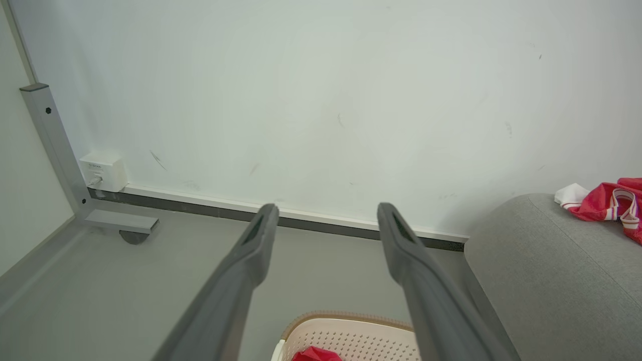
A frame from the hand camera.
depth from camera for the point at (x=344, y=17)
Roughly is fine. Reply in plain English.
The point at (x=344, y=17) lies at roughly 49 cm from the camera.

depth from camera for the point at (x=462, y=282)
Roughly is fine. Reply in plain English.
The point at (x=462, y=282) lies at roughly 71 cm from the camera.

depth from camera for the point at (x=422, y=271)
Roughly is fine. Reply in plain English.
The point at (x=422, y=271) lies at roughly 7 cm from the camera.

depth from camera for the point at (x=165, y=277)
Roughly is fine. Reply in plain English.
The point at (x=165, y=277) lies at roughly 59 cm from the camera.

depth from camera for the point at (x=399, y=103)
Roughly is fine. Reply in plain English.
The point at (x=399, y=103) lies at roughly 58 cm from the camera.

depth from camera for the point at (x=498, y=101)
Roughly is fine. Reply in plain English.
The point at (x=498, y=101) lies at roughly 58 cm from the camera.

